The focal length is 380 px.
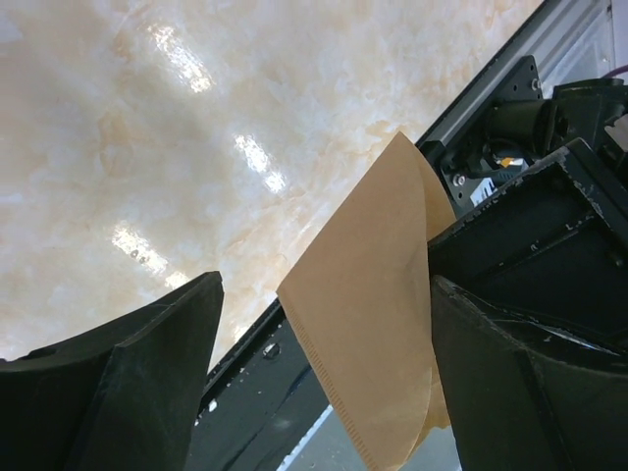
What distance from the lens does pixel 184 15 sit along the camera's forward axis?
0.781ft

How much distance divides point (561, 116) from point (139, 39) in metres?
0.35

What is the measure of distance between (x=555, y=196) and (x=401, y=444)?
0.373ft

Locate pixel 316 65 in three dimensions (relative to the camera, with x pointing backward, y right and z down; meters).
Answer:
(-0.300, -0.002, -0.134)

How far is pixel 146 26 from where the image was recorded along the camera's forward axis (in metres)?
0.23

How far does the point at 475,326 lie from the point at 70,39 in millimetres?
246

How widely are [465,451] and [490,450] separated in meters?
0.02

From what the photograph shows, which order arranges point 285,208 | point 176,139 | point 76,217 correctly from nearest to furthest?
point 76,217 < point 176,139 < point 285,208

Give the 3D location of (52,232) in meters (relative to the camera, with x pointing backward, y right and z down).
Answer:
(-0.225, -0.158, -0.002)

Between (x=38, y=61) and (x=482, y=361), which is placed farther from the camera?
(x=38, y=61)

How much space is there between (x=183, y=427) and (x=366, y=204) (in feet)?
0.37

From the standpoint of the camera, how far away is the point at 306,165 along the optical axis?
1.039ft

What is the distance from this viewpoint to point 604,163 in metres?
0.12

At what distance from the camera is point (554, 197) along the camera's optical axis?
13.3 cm

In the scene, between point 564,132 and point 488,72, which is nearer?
point 564,132

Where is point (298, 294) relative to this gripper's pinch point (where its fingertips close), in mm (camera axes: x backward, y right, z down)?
(-35, -11, 9)

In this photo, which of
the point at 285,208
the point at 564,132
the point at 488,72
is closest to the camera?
the point at 285,208

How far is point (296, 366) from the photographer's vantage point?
35.9cm

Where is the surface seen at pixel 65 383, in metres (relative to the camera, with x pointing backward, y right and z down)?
(-0.061, -0.041, 0.024)

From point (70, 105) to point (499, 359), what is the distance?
0.25m

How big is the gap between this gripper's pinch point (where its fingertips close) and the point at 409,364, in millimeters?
48

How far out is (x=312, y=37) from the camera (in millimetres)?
292

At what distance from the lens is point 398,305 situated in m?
0.16

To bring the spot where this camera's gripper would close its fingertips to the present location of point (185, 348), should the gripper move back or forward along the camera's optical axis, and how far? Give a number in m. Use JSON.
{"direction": "back", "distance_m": 0.038}

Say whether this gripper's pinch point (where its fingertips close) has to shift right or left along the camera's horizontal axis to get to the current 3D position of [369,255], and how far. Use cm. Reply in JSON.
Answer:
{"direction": "right", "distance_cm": 2.1}

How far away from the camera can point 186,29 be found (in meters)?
0.24

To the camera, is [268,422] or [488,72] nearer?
[268,422]
